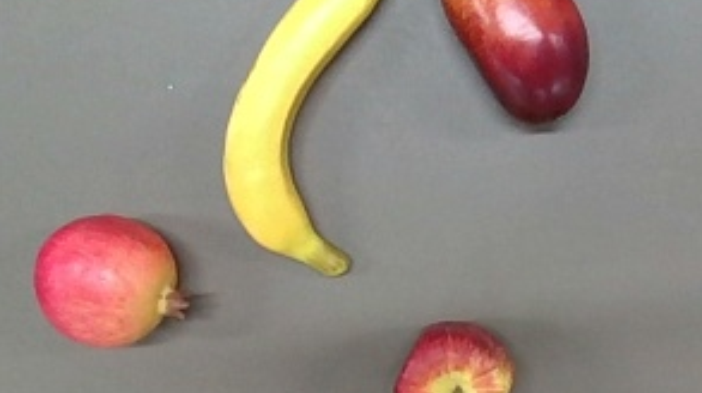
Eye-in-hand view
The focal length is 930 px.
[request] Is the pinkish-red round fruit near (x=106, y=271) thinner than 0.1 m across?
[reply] yes
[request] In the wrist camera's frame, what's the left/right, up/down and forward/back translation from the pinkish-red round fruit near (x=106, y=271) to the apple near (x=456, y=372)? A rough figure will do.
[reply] 0.20 m to the right, 0.06 m down, 0.01 m forward
